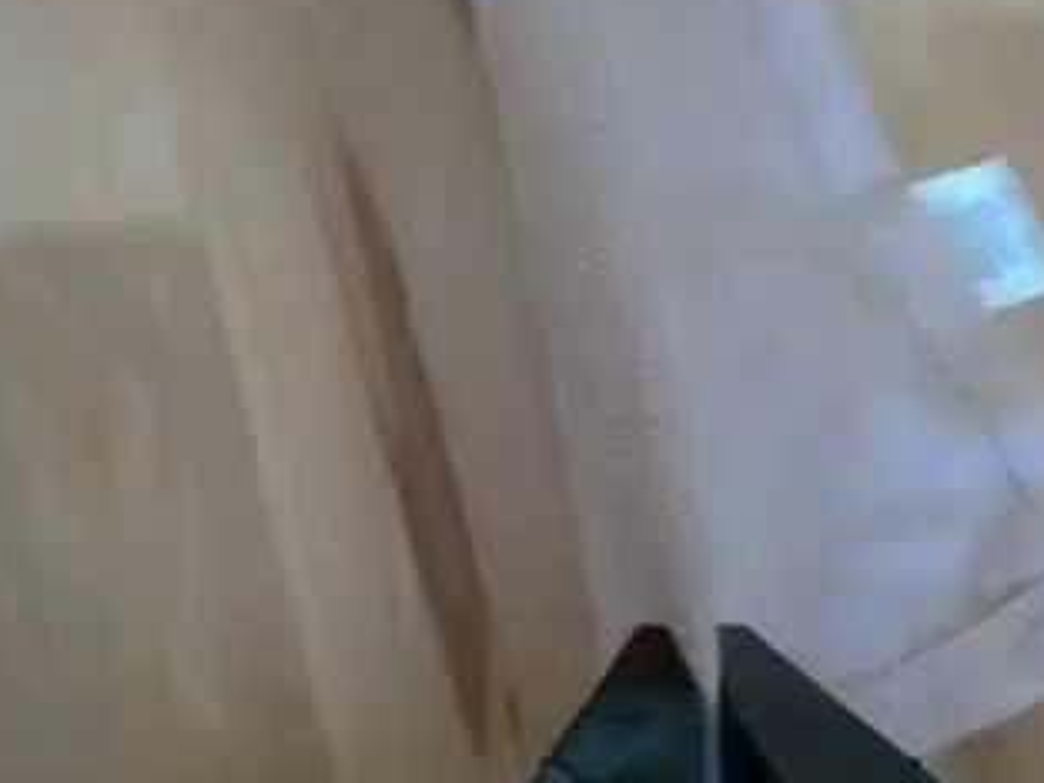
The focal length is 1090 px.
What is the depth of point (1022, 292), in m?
0.198
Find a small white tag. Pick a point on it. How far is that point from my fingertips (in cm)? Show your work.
Where the fingertips would meet: at (708, 684), depth: about 10.9 cm
Small white tag: at (975, 199), depth: about 19.9 cm
Ahead = object depth - fingertip depth = 19.9 - 10.9 = 9.0 cm
Right of the fingertips: about 5.8 cm
Down from the fingertips: about -7.4 cm
Straight-line distance = sqrt(ahead^2 + right^2 + down^2) = sqrt(9.0^2 + 5.8^2 + (-7.4)^2) = 13.0 cm
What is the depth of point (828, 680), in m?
0.164
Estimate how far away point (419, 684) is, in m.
0.145
